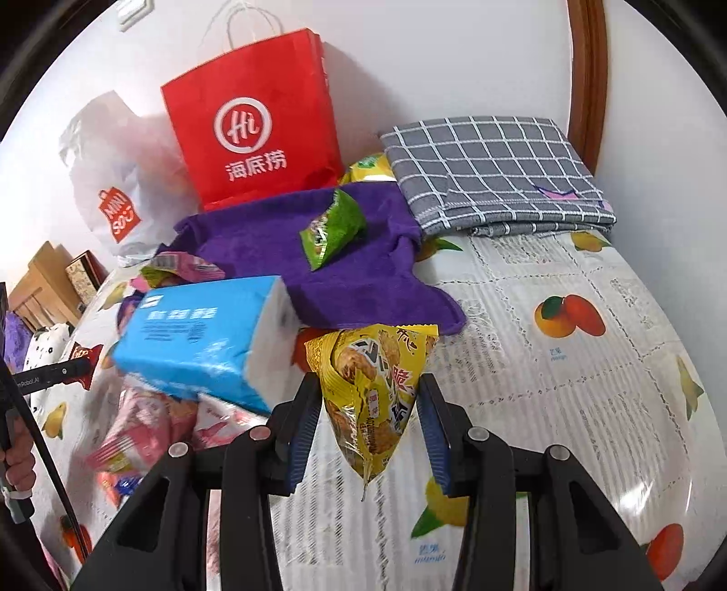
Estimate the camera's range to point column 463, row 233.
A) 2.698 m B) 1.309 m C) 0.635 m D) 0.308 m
D)
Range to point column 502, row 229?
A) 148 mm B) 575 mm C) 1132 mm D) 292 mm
D)
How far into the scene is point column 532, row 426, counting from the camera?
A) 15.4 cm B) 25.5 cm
A)
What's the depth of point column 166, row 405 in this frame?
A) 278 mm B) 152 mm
B)
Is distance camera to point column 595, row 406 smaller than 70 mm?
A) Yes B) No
B)
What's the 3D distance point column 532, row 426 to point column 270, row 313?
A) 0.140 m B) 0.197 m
B)
